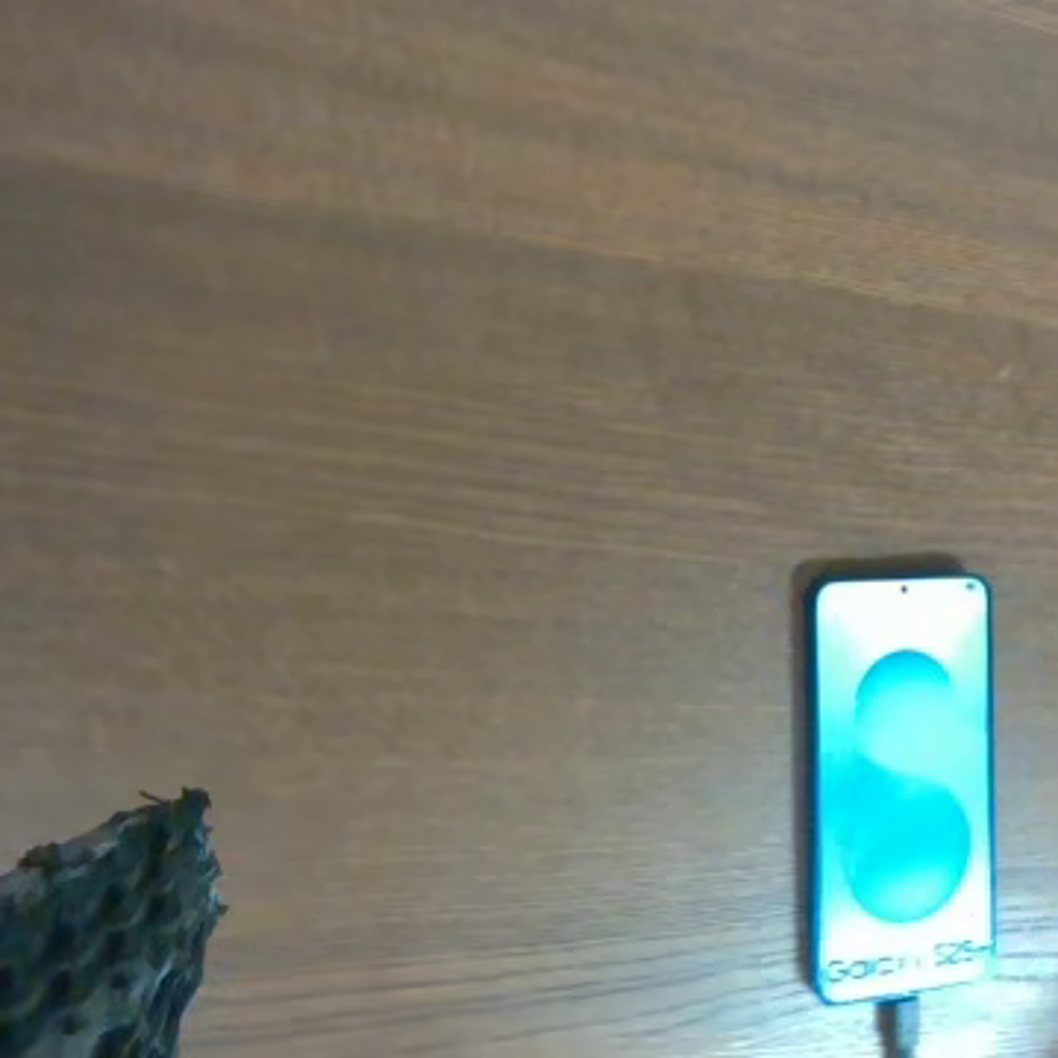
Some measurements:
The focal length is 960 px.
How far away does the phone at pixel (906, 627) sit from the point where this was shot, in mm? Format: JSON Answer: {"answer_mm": 358}
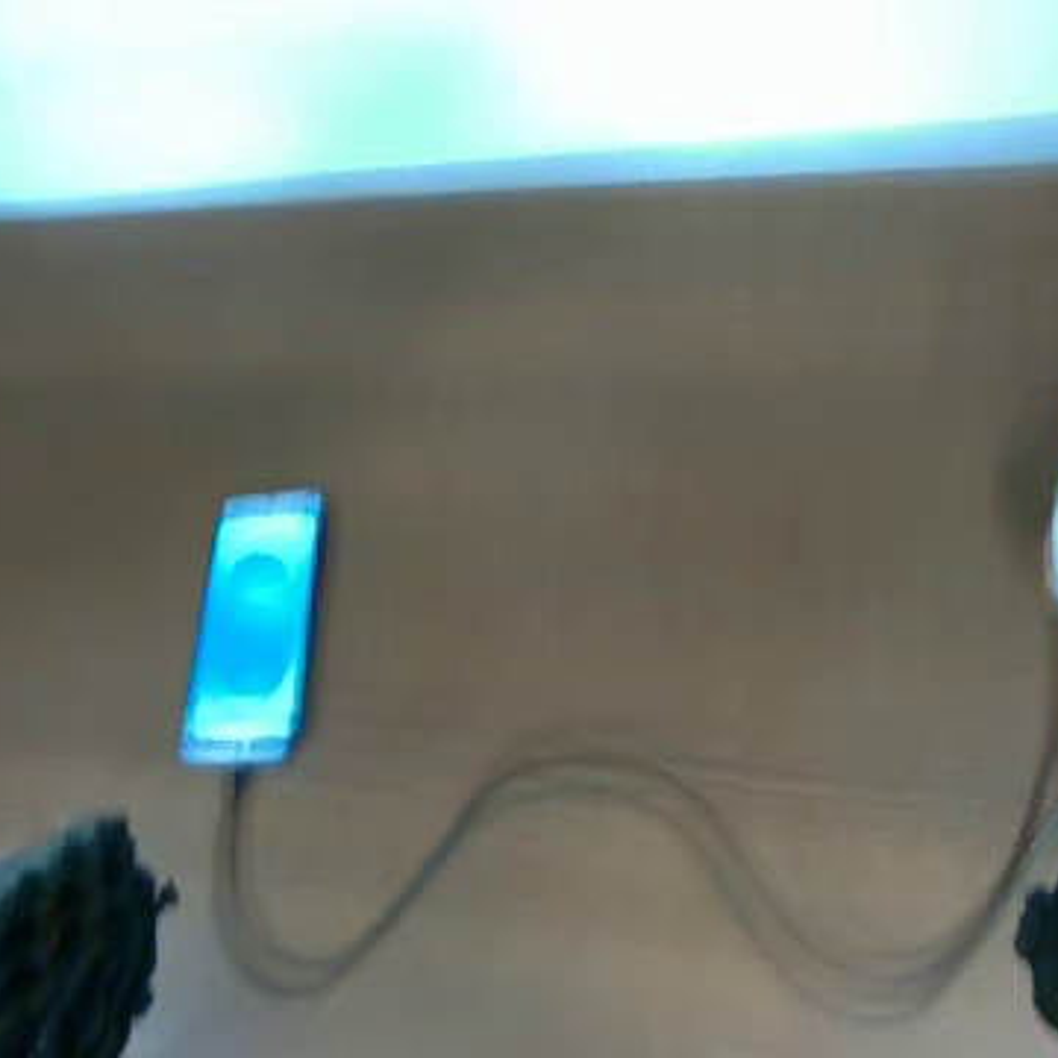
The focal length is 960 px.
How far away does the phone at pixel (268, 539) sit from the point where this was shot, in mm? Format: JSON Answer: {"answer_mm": 603}
